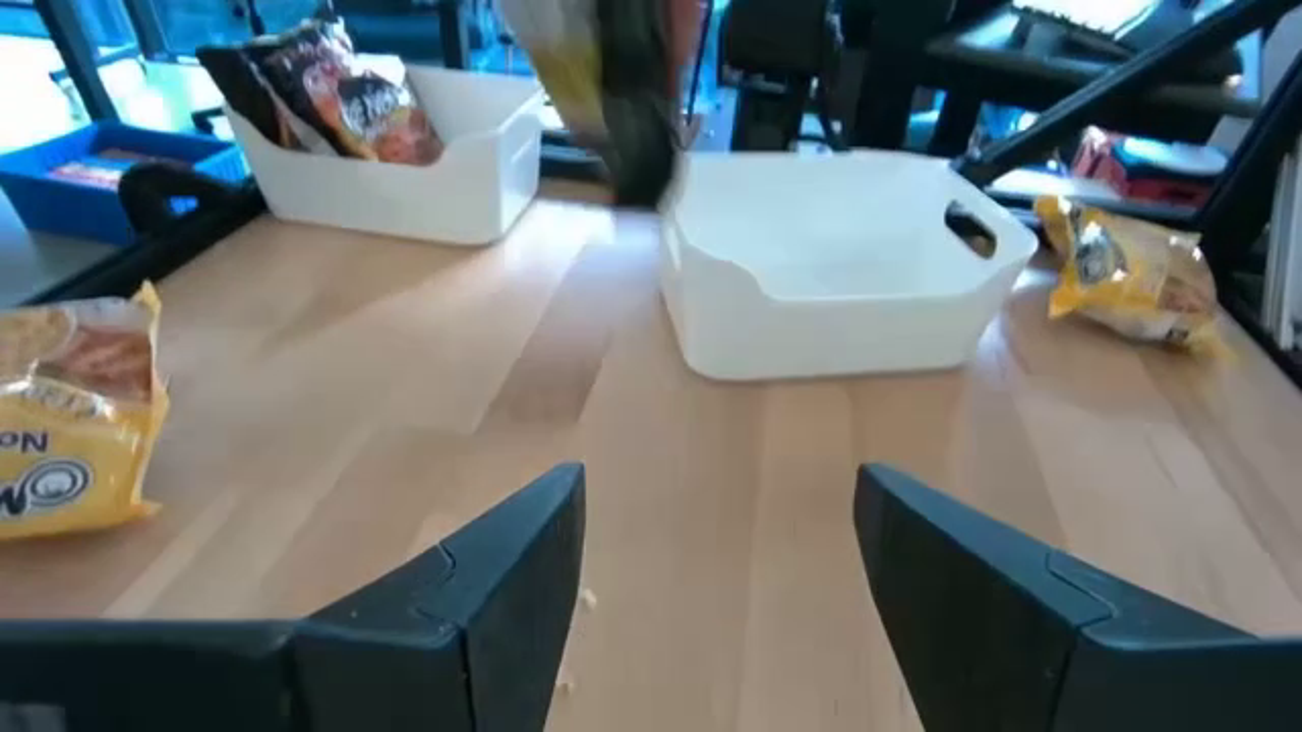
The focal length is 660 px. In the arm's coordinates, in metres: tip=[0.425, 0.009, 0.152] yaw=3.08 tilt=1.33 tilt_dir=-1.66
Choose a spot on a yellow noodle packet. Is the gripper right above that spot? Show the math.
Yellow noodle packet: pixel (84, 395)
Going straight down, the gripper lands: below the image
Offset right in the image ≈ -0.242 m
Offset up in the image ≈ 0.142 m
Image right, in the arm's axes = (cos(yaw), sin(yaw)) = (cos(3.08), sin(3.08)) = (-0.998, 0.062)
Image up, in the arm's axes = (-sin(yaw), cos(yaw)) = (-0.062, -0.998)
Move = offset right × image right + offset up × image up = -0.242 × (-0.998, 0.062) + 0.142 × (-0.062, -0.998) = (0.233, -0.157) m
Goal = tip + move = (0.425, 0.009) + (0.233, -0.157) = (0.658, -0.148) m
Length of the move = √(0.233² + (-0.157)²) = 0.281 m
Lined up (within 0.02 m)? 0.281 ≥ 0.02, so no
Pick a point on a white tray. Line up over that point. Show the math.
White tray: pixel (770, 301)
Going straight down, the gripper lands: below the image
Offset right in the image ≈ 0.054 m
Offset up in the image ≈ 0.216 m
Image right, in the arm's axes = (cos(yaw), sin(yaw)) = (cos(3.08), sin(3.08)) = (-0.998, 0.062)
Image up, in the arm's axes = (-sin(yaw), cos(yaw)) = (-0.062, -0.998)
Move = offset right × image right + offset up × image up = 0.054 × (-0.998, 0.062) + 0.216 × (-0.062, -0.998) = (-0.067, -0.212) m
Goal = tip + move = (0.425, 0.009) + (-0.067, -0.212) = (0.358, -0.203) m
Length of the move = √((-0.067)² + (-0.212)²) = 0.222 m
Lined up to begin with (within 0.02 m)? 0.222 ≥ 0.02, so no
